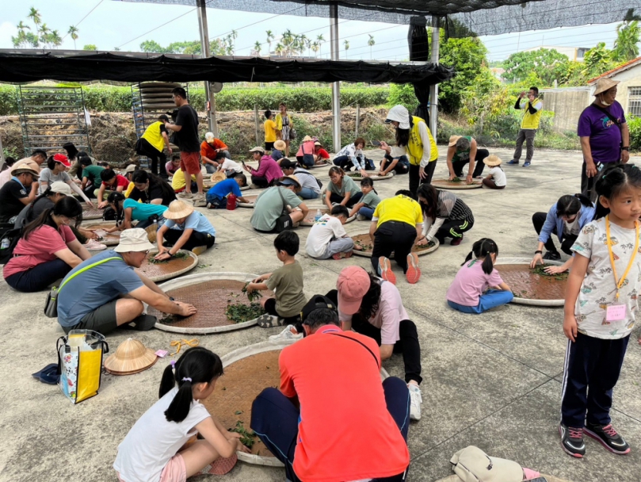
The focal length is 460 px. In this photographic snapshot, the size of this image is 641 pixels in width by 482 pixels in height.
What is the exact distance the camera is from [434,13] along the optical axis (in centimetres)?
1443

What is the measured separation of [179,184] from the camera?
31.1ft

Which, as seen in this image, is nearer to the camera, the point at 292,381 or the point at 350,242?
the point at 292,381

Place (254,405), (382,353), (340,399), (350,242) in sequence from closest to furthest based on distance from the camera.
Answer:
(340,399) < (254,405) < (382,353) < (350,242)

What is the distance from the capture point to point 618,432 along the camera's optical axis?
257 centimetres

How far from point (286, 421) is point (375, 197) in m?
5.14

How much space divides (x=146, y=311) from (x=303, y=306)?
1495 millimetres

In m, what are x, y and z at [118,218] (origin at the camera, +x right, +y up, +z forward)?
(-3.06, 0.34, 7.01)

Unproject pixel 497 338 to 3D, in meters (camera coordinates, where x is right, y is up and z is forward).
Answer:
(1.39, -0.77, 3.64)

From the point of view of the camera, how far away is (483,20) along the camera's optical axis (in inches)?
533

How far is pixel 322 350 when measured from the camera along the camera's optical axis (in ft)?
6.77

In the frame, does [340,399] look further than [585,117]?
No

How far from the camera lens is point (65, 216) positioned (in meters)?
4.39

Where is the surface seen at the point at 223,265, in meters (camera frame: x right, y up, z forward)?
(-1.16, -0.30, 5.49)

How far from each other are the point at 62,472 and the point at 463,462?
2.05 m

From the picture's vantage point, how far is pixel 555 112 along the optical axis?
74.4 ft

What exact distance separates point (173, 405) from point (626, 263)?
2.26 m

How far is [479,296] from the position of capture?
13.4ft

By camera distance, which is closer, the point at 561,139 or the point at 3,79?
the point at 3,79

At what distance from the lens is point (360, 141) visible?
36.0 ft

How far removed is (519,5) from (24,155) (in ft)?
50.4

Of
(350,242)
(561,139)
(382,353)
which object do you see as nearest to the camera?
(382,353)

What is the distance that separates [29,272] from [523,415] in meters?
4.63
